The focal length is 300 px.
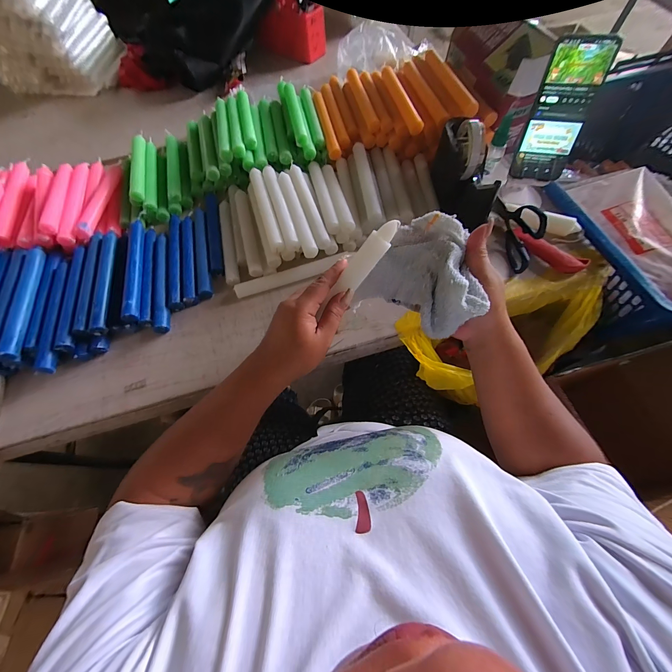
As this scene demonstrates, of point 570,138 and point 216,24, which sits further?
point 216,24

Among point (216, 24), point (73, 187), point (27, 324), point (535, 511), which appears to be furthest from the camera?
point (216, 24)

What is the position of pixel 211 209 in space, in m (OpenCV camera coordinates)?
(-0.235, -0.240, 0.562)

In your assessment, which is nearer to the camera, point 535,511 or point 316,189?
point 535,511

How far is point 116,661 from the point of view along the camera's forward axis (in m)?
0.17

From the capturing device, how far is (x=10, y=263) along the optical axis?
1.543 ft

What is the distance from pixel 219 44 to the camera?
2.648 ft

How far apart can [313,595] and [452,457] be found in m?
0.15

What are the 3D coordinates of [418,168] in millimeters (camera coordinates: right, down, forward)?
(158, -321, 568)

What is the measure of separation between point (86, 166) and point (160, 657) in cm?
78.9

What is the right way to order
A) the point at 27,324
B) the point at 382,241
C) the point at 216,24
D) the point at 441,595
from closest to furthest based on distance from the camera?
the point at 441,595, the point at 382,241, the point at 27,324, the point at 216,24

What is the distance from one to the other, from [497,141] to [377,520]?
0.54m

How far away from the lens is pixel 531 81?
485 millimetres

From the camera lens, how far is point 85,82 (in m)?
0.82

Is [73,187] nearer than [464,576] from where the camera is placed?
No

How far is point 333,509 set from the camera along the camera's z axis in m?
0.23

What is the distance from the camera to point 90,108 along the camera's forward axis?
787mm

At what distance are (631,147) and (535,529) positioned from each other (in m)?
0.97

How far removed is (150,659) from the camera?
0.543 feet

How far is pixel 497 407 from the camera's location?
335 millimetres

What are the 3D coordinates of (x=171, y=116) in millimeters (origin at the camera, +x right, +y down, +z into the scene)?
(-426, -569, 768)

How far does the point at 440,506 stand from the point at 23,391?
1.917 feet

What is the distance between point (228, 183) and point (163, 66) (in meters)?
0.53
